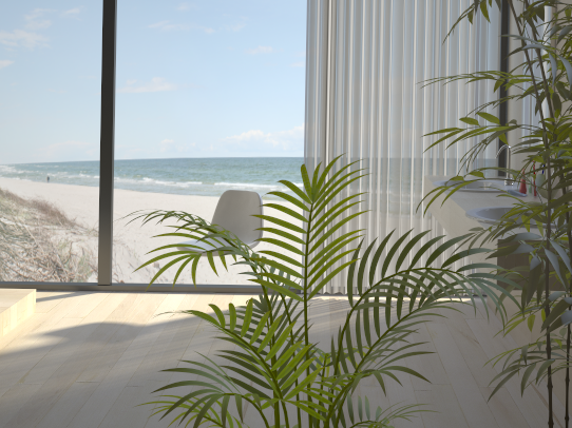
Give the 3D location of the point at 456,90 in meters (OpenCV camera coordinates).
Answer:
(1.04, -0.75, 5.60)

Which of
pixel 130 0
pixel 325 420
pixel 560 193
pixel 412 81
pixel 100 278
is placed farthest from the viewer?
pixel 130 0

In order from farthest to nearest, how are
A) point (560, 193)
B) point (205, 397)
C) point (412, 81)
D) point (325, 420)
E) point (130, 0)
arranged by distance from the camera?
1. point (130, 0)
2. point (412, 81)
3. point (560, 193)
4. point (325, 420)
5. point (205, 397)

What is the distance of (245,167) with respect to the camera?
16.2 meters

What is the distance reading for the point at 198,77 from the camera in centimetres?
1595

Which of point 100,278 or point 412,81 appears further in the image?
point 100,278

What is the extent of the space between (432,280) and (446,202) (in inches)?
102

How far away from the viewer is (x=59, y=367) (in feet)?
14.5

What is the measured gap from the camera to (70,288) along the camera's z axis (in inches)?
236

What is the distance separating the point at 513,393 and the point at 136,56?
12.7 m

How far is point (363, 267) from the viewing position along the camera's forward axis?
2.15m

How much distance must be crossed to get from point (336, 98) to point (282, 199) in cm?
1060

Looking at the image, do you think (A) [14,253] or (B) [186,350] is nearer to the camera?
(B) [186,350]

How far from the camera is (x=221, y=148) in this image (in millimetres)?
16125

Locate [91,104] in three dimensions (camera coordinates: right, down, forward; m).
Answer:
(-3.25, -1.83, 15.72)

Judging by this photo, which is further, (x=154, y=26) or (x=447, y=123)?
(x=154, y=26)

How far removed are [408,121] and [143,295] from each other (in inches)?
76.3

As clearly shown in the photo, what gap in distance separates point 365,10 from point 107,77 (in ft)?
5.43

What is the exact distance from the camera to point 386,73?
5629 mm

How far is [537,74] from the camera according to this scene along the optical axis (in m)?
4.78

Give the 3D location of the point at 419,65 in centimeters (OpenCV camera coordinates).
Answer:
(82, -90, 563)

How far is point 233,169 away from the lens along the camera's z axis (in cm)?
1619

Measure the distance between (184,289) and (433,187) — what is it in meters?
1.76
